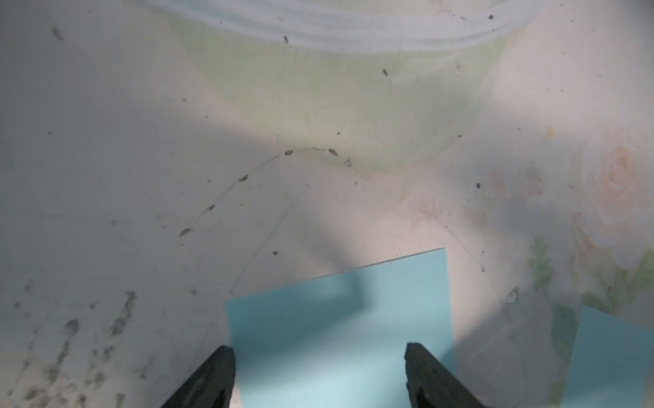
distance from fingertips to the paper @ (321, 335)? Measure in cm. Answer: About 1.4 centimeters.
